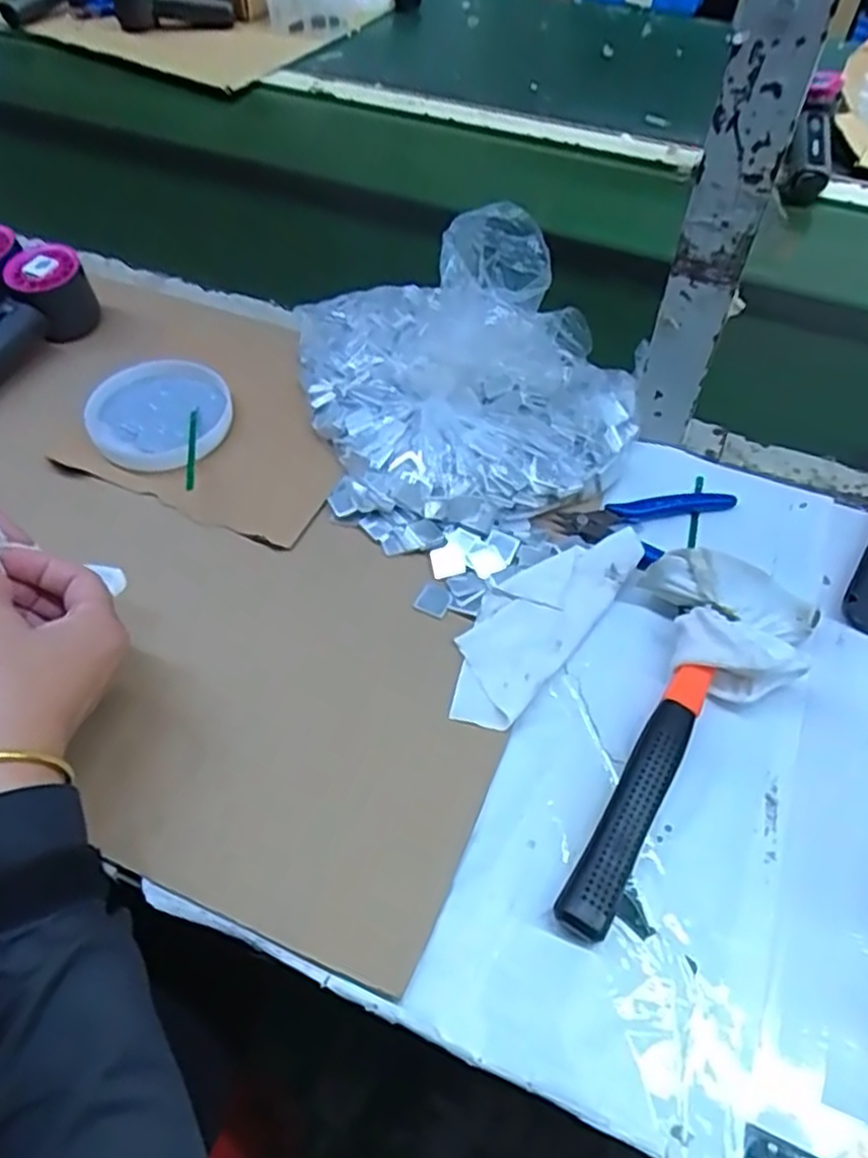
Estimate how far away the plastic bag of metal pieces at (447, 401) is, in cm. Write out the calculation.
Opposite edges: (328, 500), (591, 344)
Actual size parallel to the image plane ≈ 21.1 cm
Size in pixels = √((591 − 328)² + (500 − 344)²) = 306 px
Focal length ≈ 760 px
Depth = focal length × actual size / size in pixels = 760 × 21.1 / 306 = 52.4 cm
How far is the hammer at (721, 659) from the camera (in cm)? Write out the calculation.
Opposite edges: (707, 549), (600, 941)
Actual size parallel to the image plane ≈ 21.7 cm
Size in pixels = √((707 − 600)² + (941 − 549)²) = 406 px
Depth = focal length × actual size / size in pixels = 760 × 21.7 / 406 = 40.6 cm
